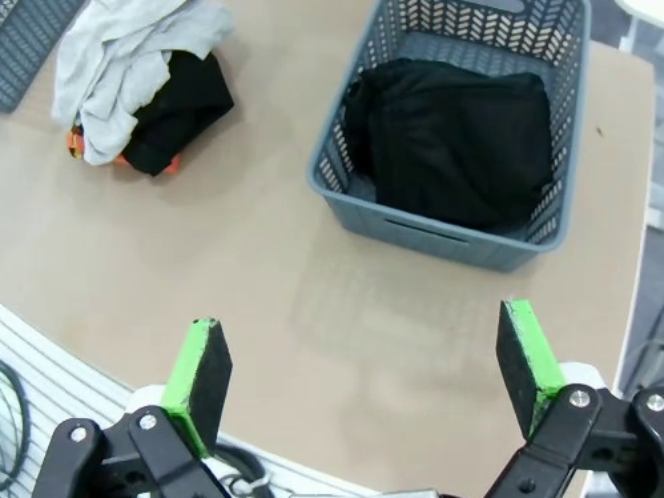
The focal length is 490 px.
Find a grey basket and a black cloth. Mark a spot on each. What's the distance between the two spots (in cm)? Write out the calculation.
Grey basket: pixel (478, 19), depth ~ 55.6 cm
Black cloth: pixel (451, 140), depth ~ 42.8 cm
Difference across the image ~ 17.5 cm
Depth difference = 55.6 - 42.8 = 12.8 cm
Distance = sqrt(difference across the image**2 + depth difference**2) = sqrt(17.5**2 + 12.8**2) = 21.7 cm
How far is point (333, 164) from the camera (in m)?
0.452
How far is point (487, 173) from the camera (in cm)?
42.6
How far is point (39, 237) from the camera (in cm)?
52.9
